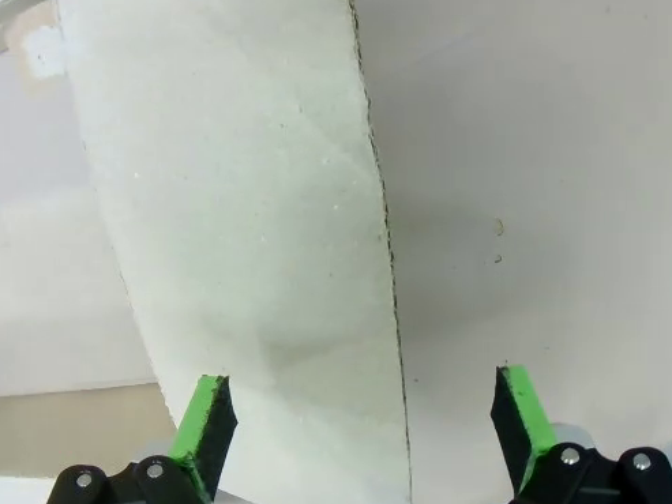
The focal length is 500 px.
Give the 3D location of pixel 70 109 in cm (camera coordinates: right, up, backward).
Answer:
(-16.6, 8.9, -27.1)

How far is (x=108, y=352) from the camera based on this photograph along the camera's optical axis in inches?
12.95

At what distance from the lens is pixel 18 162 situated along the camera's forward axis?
0.284m

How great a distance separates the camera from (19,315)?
0.325m

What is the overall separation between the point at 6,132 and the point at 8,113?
13 millimetres

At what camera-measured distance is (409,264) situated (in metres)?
0.295

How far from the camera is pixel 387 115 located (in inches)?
10.45

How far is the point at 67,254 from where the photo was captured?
0.304 m

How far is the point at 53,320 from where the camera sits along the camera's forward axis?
0.324m

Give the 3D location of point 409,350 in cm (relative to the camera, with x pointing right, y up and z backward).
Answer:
(4.8, -6.4, -31.6)

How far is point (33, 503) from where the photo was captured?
25.9 centimetres

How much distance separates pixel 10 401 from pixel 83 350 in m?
0.103

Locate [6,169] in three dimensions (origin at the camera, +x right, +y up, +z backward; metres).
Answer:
(-0.226, 0.056, -0.287)

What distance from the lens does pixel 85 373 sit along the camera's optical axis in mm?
337
